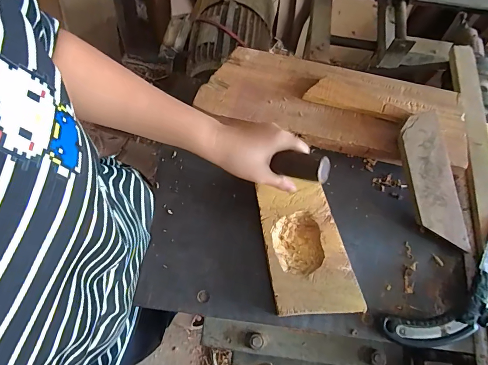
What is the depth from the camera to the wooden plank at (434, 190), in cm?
51.4
